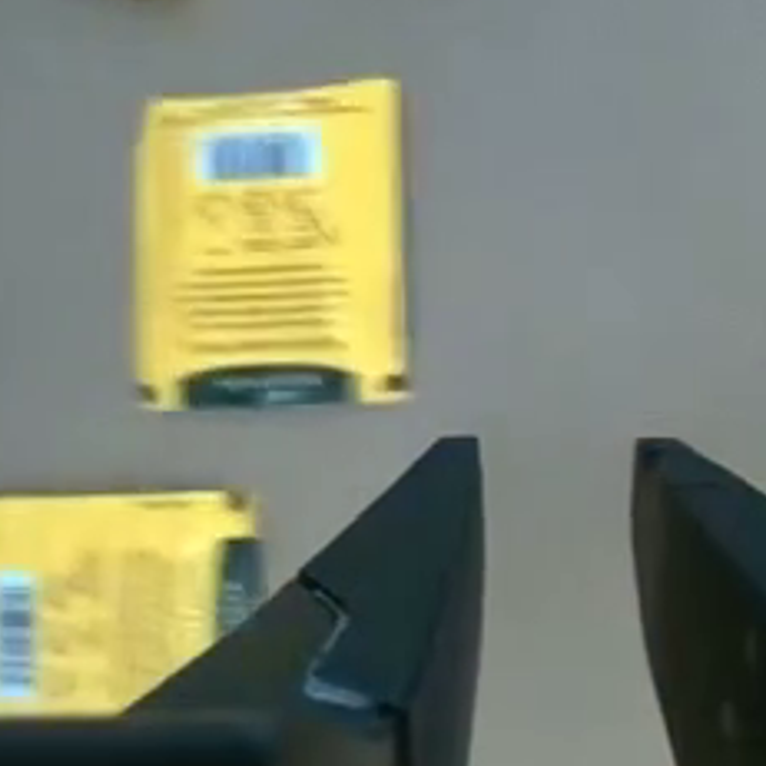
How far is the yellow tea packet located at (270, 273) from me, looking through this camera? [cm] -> The yellow tea packet located at (270, 273) sits about 25 centimetres away.
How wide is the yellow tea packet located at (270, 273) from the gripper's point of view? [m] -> Something like 0.06 metres.
